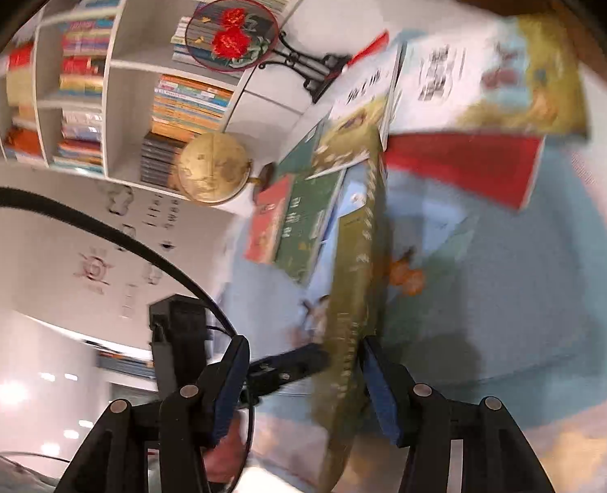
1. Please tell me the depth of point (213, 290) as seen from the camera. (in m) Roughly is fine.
About 1.04 m.
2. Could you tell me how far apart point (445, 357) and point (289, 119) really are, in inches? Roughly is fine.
About 26 in.
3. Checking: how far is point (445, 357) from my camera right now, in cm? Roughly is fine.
About 13 cm.
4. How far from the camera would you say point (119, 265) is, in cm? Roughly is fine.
About 157 cm.
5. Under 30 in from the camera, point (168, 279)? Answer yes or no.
No.
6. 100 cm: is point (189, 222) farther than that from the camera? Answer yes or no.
Yes.
